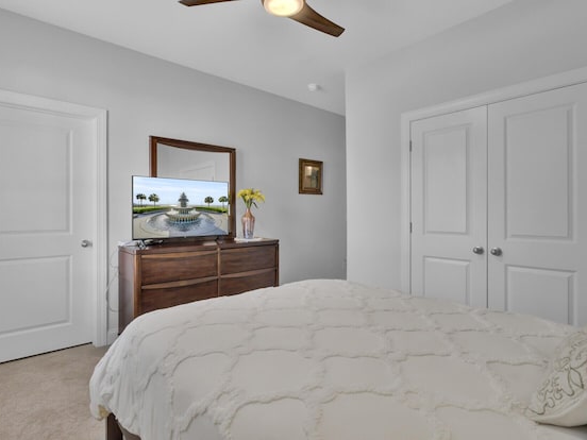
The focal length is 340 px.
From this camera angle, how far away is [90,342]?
297 centimetres

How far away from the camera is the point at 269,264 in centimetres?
359

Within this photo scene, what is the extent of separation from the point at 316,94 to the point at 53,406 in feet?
12.9

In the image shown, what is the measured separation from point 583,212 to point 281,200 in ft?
9.72

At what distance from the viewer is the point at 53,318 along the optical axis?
2.78 metres

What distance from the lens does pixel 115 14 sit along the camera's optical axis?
2.59 meters

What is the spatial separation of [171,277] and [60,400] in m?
1.08

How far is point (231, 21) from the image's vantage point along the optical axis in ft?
8.93

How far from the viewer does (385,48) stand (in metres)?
3.14

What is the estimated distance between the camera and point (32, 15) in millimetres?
2597

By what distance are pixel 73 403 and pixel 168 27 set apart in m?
2.80

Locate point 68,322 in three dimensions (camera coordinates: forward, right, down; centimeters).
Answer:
(286, -191, 87)

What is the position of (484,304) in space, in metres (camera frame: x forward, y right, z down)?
(2.68, 1.45, 0.65)

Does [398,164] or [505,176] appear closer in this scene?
[505,176]

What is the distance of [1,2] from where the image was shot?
2439 millimetres

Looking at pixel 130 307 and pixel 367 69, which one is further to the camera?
pixel 367 69

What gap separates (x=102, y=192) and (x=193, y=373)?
8.23 feet

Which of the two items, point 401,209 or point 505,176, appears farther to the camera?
point 401,209

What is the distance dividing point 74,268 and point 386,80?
3260 millimetres

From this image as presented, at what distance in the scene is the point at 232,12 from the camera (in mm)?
2585

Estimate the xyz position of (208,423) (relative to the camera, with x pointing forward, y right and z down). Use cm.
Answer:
(82, -20, 49)
